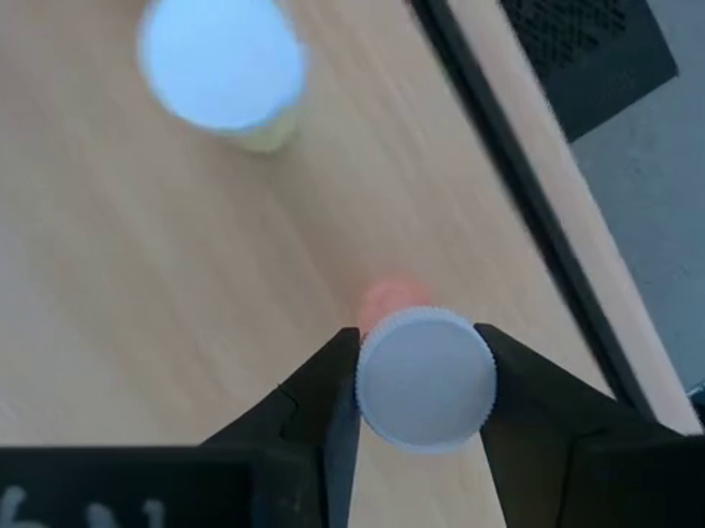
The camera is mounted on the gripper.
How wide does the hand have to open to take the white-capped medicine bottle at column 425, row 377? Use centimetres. 2.5 centimetres
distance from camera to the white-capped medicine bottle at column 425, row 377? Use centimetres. 8.6 centimetres
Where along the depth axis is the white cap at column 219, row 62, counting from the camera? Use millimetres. 83 millimetres
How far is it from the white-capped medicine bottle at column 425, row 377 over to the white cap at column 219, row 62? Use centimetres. 6.7 centimetres
